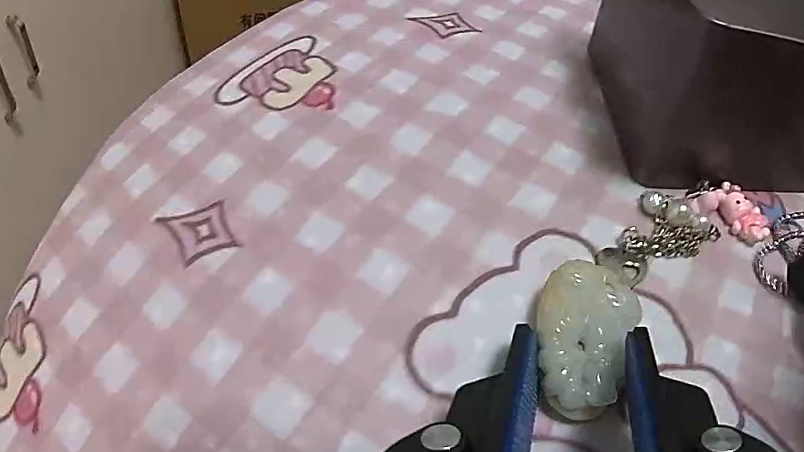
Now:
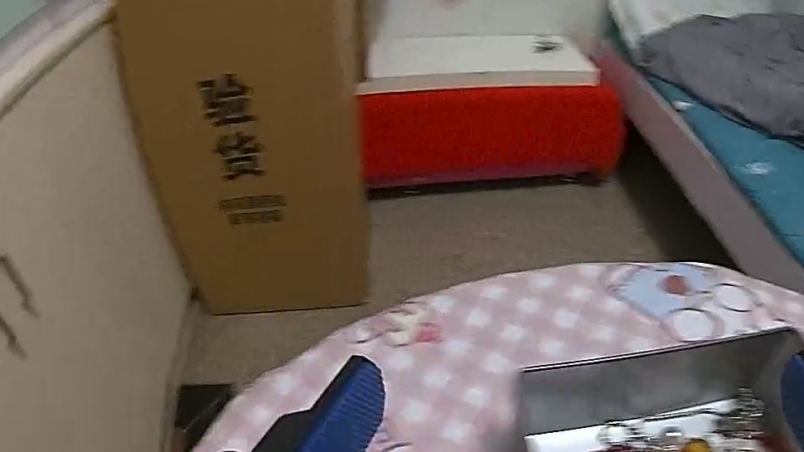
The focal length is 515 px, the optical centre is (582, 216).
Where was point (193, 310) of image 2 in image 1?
hidden
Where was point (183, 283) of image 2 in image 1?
hidden
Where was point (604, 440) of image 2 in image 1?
hidden
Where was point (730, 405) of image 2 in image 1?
hidden
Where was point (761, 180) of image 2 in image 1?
hidden
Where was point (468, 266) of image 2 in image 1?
hidden
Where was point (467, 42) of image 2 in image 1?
out of view
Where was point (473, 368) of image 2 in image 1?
out of view
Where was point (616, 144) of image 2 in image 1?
hidden
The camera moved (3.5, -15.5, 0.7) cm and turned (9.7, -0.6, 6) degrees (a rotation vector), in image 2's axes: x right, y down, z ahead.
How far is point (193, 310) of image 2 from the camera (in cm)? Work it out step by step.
Match in image 1: hidden, so can't triangulate
Depth: about 96.1 cm
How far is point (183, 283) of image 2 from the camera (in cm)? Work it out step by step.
Match in image 1: hidden, so can't triangulate
Depth: about 91.3 cm
